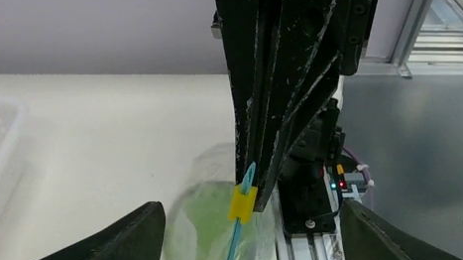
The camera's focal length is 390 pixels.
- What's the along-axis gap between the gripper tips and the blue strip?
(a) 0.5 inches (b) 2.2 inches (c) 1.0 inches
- a
